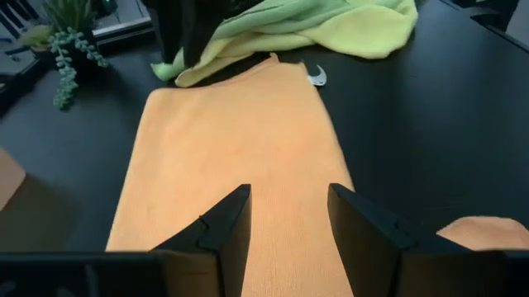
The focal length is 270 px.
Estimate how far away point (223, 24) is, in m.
0.377
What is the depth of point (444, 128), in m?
0.224
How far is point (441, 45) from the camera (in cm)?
30.3
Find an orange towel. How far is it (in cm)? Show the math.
Pixel: (232, 133)
Edges: (126, 176), (349, 176)
Apparent span = 349 − 126 = 223 px
Actual span ≈ 20.6 cm
Distance = focal length × actual span ÷ apparent span = 270 × 20.6 ÷ 223 = 24.9 cm
